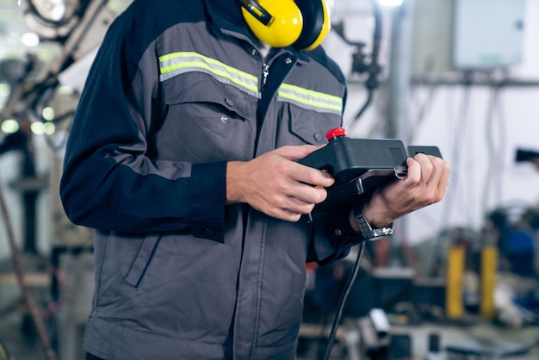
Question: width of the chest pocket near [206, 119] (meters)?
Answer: approximately 0.15 meters

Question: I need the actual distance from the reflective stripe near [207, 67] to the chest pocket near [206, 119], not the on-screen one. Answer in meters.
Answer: approximately 0.09 meters

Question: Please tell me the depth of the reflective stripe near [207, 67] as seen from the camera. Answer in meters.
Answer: approximately 1.29 meters

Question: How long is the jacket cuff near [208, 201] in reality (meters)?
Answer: approximately 0.12 meters

